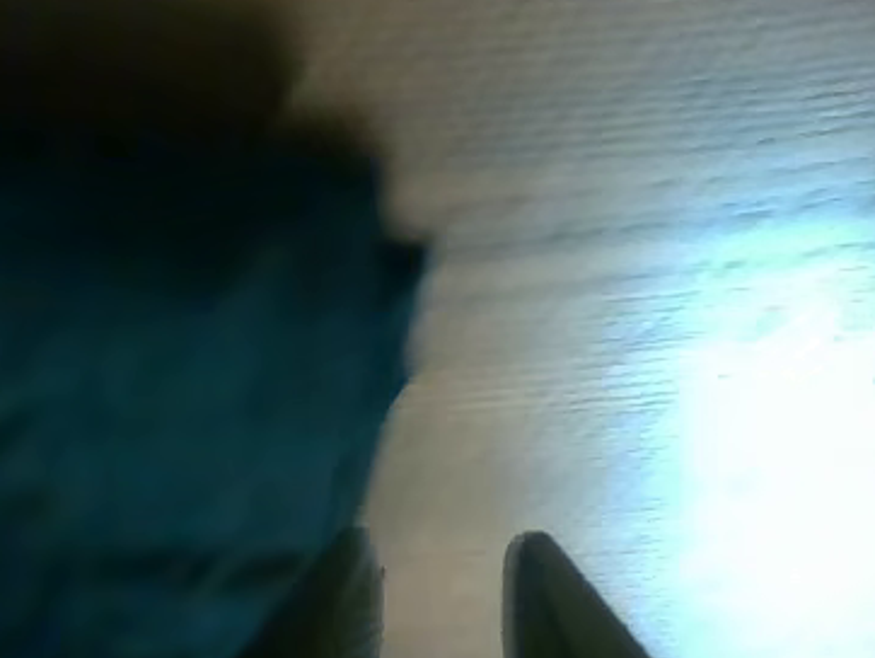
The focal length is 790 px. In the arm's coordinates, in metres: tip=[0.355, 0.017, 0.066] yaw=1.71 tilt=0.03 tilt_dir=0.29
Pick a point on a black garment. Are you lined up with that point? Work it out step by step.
Black garment: pixel (42, 366)
Going straight down, the gripper lands at: (440, 286)
Error right in the picture: about -0.083 m
Error up in the picture: about -0.015 m
Picture right, in the arm's axes = (cos(yaw), sin(yaw)) = (cos(1.71), sin(1.71)) = (-0.139, 0.990)
Picture up, in the arm's axes = (-sin(yaw), cos(yaw)) = (-0.990, -0.139)
Move = error right * picture right + error up * picture up = -0.083 * (-0.139, 0.990) + (-0.015) * (-0.990, -0.139) = (0.026, -0.080) m
New position = tip + move = (0.355, 0.017) + (0.026, -0.080) = (0.381, -0.063) m
Distance to move = sqrt(0.026^2 + (-0.080)^2) = 0.084 m
Lined up (within 0.02 m)? 0.084 >= 0.02, so no
